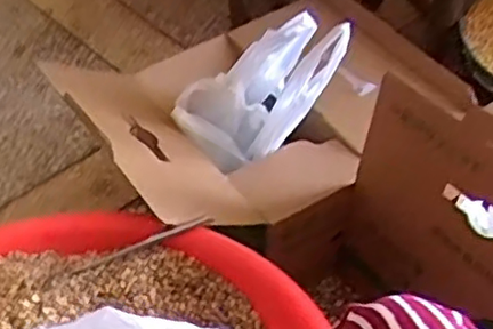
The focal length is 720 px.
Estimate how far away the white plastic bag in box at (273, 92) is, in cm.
101.2
